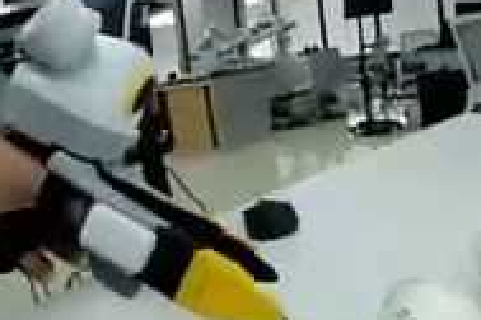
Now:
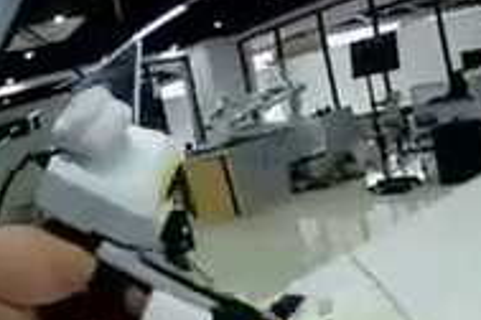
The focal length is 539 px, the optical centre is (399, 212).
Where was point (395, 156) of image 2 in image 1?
[379, 100]
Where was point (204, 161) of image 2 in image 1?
[187, 90]
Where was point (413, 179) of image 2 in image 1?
[395, 123]
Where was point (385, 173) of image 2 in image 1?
[367, 116]
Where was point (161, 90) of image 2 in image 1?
[150, 18]
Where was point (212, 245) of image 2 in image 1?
[188, 173]
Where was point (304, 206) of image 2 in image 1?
[283, 143]
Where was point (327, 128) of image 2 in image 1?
[313, 67]
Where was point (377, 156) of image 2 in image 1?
[361, 98]
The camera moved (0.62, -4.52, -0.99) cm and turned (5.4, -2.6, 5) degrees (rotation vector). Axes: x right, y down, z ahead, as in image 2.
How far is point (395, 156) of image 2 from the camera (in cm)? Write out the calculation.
Match in image 1: (379, 100)
Lens distortion: small
Without the rotation = (379, 100) rotated by (-5.4, 2.6, -5) degrees = (396, 153)
Shift in y = 153 - 156 = -3 px, too small to triangulate
Depth by eye ≈ 528.0 cm
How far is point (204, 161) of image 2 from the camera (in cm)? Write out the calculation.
Match in image 1: (187, 90)
Lens distortion: too large to triangulate
Depth by eye ≈ 497.4 cm
